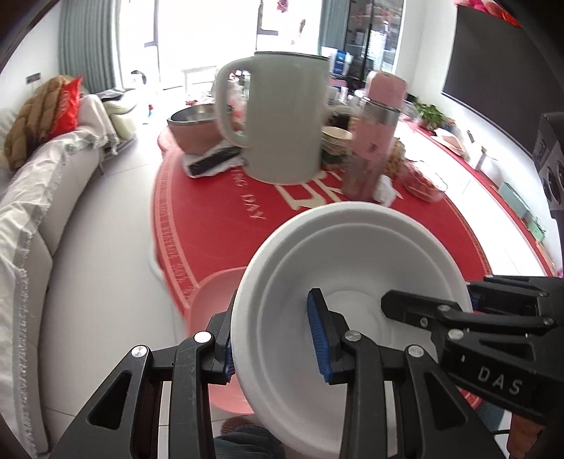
distance from the pink plate seen at (215,293) to the remote seen at (212,162) (centimeters)? Number only. Answer: 28.1
distance from the metal bowl seen at (194,127) to the pink bottle seen at (374,141) (centimeters)? Number only. Answer: 33.0
distance from the point at (315,221) to the white round bowl seen at (353,254) (centimeters)? Number only. Answer: 3.6
